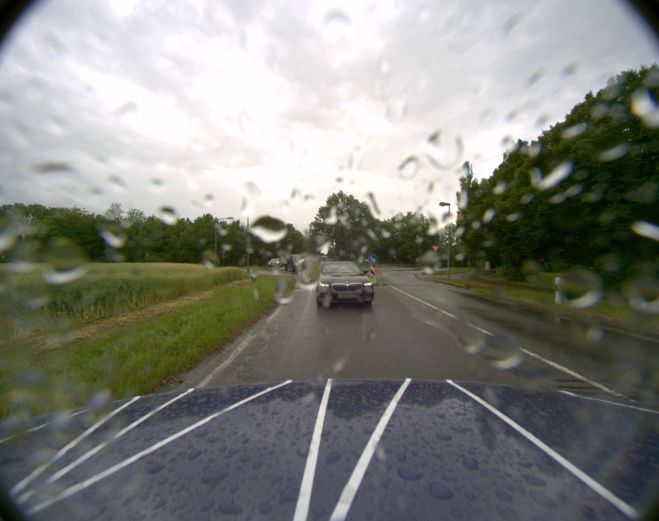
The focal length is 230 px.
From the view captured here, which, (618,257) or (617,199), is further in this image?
(618,257)

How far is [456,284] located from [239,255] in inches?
1892

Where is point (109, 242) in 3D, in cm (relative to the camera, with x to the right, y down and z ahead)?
(-4761, -438, 4973)

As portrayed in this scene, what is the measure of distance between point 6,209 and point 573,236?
401 feet

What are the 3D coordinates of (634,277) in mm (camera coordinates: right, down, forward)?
(13766, 634, 10501)

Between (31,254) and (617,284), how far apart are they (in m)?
97.2

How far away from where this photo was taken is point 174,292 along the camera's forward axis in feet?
31.9

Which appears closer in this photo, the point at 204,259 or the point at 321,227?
the point at 321,227

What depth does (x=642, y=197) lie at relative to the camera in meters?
8.88

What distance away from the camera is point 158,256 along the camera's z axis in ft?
170

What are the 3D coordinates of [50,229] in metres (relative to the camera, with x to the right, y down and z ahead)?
(-60.08, -7.12, 49.63)

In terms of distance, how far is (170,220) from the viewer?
2424 inches

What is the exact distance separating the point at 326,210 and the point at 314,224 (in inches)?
186

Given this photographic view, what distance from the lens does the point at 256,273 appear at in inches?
849

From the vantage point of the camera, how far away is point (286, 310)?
7560 mm

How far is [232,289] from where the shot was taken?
12.2m

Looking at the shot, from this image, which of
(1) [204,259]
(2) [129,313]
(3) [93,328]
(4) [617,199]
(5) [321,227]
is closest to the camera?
(3) [93,328]

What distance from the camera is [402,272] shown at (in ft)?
85.2

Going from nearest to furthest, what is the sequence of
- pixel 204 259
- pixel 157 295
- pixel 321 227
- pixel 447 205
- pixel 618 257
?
pixel 157 295 → pixel 618 257 → pixel 447 205 → pixel 321 227 → pixel 204 259

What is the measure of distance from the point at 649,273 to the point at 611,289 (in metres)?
1.38

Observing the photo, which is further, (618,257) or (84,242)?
(84,242)

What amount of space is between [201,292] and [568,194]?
17.6m

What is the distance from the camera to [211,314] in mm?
6348
